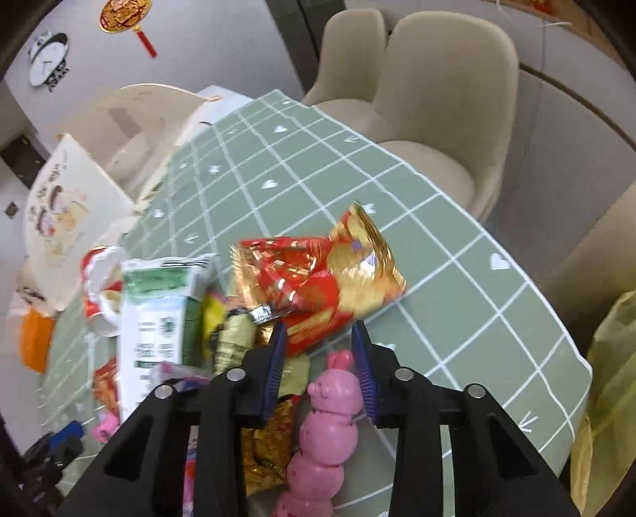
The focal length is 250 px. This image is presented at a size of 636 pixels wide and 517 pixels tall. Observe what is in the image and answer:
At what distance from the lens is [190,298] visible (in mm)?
143

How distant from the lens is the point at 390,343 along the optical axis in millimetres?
132

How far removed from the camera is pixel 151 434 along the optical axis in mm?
44

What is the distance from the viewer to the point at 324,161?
223mm

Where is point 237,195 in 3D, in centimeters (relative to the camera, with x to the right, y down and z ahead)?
(-8.3, -7.3, 23.6)

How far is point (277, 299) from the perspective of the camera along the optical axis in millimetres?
119

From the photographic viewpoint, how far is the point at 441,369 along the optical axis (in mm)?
116

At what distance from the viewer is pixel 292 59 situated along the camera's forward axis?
130.4 centimetres

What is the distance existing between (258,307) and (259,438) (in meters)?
0.069

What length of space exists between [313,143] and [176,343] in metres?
0.231

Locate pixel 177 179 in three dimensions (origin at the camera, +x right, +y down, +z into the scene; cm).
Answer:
(-21.2, -13.2, 30.8)

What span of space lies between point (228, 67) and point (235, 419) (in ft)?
6.371

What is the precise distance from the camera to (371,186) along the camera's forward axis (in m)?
0.191

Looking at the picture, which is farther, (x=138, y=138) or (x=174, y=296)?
(x=138, y=138)

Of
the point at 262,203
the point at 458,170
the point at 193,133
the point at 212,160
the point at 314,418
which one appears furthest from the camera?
the point at 458,170

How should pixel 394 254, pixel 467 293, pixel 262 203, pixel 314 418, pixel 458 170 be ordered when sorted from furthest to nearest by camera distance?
pixel 458 170
pixel 262 203
pixel 394 254
pixel 467 293
pixel 314 418

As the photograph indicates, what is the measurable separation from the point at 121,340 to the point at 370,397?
150 millimetres

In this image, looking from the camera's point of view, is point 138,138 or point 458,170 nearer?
point 138,138

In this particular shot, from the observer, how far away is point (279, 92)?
36.6cm

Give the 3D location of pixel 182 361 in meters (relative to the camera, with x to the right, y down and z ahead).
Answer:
(-0.081, 0.056, 0.123)

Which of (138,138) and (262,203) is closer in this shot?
(262,203)

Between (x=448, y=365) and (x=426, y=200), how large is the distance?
11.9 centimetres

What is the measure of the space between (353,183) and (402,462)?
0.637ft
